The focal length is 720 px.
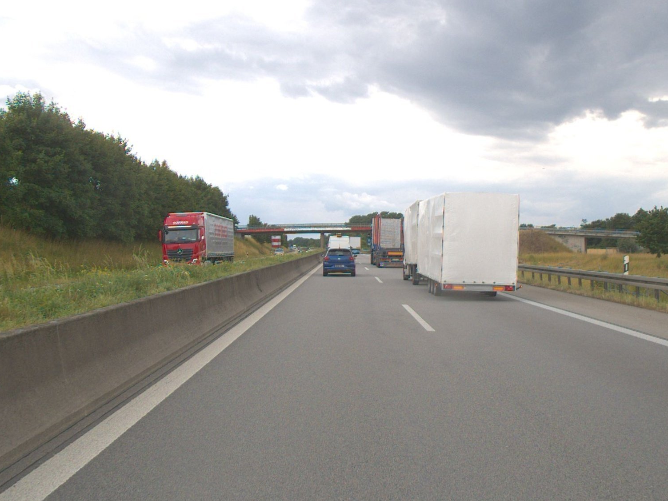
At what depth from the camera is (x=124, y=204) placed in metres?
69.4

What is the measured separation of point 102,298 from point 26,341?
372cm

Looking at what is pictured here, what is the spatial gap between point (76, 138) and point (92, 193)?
4.58 metres

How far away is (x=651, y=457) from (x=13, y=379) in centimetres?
474

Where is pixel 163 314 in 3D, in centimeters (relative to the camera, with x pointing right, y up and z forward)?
(-235, -85, 1004)

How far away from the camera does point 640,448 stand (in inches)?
210

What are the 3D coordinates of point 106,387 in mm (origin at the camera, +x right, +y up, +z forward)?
(-2215, -1275, 7118)

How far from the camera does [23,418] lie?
5540 millimetres

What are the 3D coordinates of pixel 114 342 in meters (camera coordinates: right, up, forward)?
(-2.38, -0.95, 7.89)

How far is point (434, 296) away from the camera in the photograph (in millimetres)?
21776

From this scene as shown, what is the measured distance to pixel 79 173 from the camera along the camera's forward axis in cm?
5902

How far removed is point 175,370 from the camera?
8773 mm

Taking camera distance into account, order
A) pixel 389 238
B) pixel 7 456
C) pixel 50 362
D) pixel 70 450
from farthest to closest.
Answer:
pixel 389 238 > pixel 50 362 > pixel 70 450 > pixel 7 456

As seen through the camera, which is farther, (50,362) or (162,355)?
(162,355)

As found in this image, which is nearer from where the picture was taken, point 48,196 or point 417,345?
point 417,345

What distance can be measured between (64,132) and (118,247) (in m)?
15.6

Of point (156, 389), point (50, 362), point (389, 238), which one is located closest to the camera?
point (50, 362)

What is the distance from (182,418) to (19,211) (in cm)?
4675

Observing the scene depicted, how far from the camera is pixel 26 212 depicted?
172 feet

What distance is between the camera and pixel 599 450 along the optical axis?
5381 mm

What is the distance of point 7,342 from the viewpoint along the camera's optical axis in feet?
18.2

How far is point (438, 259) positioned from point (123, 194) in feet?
170

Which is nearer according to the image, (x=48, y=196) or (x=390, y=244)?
(x=48, y=196)
